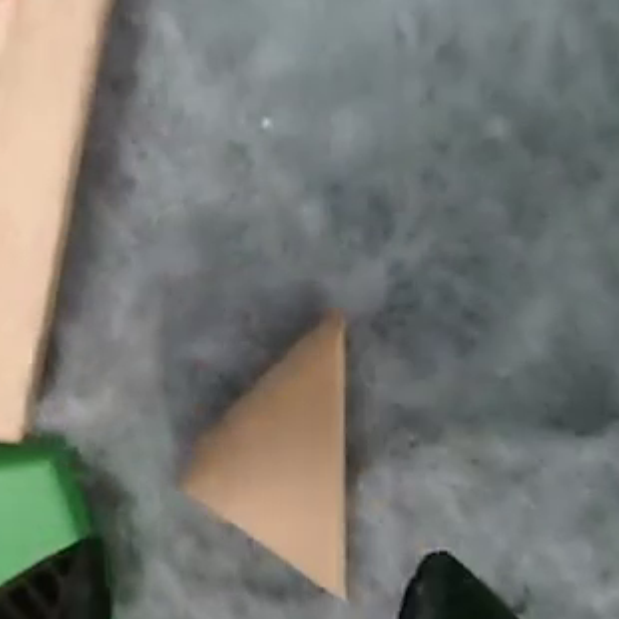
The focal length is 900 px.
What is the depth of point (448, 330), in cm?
12.8
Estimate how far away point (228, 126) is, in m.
0.115
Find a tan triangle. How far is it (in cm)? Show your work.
Location: (284, 460)
Edge pixels: (194, 455), (344, 455)
Span in the image = 344 − 194 = 150 px
True span ≈ 2.2 cm
Depth = focal length × true span / span in the image = 900 × 2.2 / 150 = 13.2 cm
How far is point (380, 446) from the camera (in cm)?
13.7
